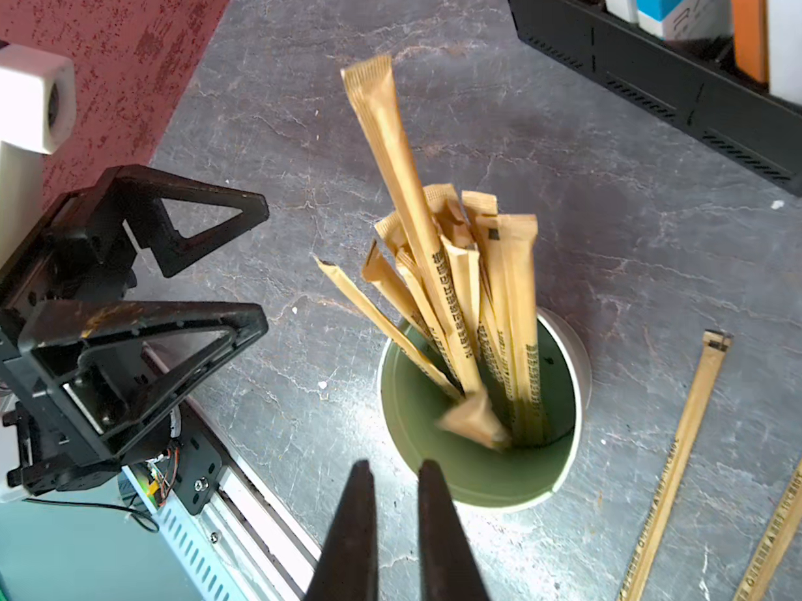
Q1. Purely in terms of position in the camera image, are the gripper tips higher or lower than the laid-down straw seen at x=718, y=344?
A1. lower

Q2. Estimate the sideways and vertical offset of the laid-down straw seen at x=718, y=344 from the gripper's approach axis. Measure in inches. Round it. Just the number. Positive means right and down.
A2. 9, 4

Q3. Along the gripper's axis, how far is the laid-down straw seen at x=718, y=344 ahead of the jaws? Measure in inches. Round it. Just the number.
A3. 7

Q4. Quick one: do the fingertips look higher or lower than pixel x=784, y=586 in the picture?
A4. higher

